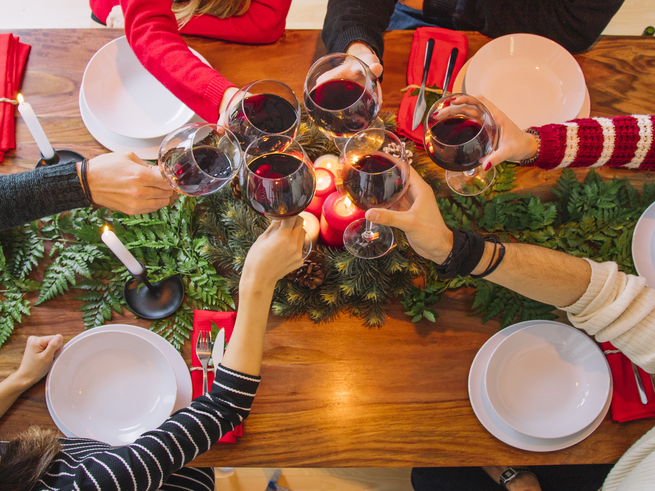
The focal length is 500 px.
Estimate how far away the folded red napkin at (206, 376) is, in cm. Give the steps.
Edges: (212, 311), (218, 442)
Actual size ≈ 29.8 cm
Apparent size = √((218 - 212)² + (442 - 311)²) = 131 px
Distance from the camera = focal length · actual size / apparent size = 500 · 29.8 / 131 = 113.7 cm
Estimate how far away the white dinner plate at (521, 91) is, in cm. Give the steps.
Edges: (452, 89), (587, 92)
Actual size ≈ 35.0 cm
Apparent size = √((587 - 452)² + (92 - 89)²) = 135 px
Distance from the camera = focal length · actual size / apparent size = 500 · 35.0 / 135 = 129.6 cm
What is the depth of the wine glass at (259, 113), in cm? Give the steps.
Edges: (218, 119), (300, 119)
Actual size ≈ 16.4 cm
Apparent size = 300 - 218 = 82 px
Distance from the camera = focal length · actual size / apparent size = 500 · 16.4 / 82 = 100.0 cm
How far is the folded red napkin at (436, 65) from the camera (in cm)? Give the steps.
Edges: (444, 28), (420, 146)
Actual size ≈ 32.1 cm
Apparent size = √((444 - 420)² + (146 - 28)²) = 120 px
Distance from the camera = focal length · actual size / apparent size = 500 · 32.1 / 120 = 133.8 cm
